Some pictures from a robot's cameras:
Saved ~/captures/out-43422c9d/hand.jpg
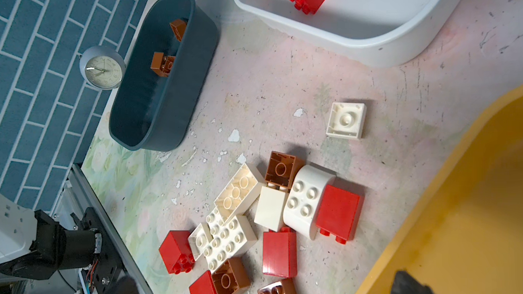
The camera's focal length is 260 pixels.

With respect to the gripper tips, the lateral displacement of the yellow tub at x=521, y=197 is 7 in to the right.
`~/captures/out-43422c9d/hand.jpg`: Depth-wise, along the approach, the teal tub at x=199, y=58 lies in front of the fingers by 14 in.
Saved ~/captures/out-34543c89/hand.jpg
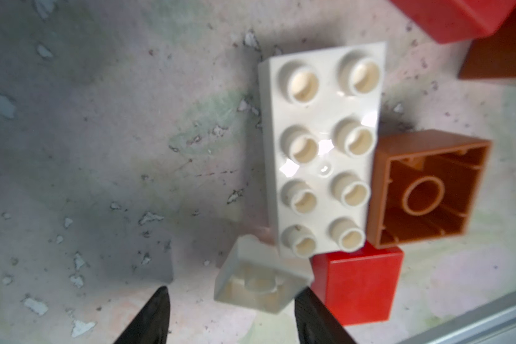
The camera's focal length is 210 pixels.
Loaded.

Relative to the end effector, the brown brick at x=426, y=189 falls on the right.
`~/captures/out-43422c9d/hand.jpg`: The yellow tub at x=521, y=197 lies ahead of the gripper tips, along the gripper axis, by 3 in.
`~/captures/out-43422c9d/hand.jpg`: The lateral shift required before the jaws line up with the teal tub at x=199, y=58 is 3 in to the left.
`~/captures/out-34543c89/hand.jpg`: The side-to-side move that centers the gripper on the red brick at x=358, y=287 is 2 in to the right.
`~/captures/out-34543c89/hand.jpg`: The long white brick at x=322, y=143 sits 3 in from the gripper's fingertips.
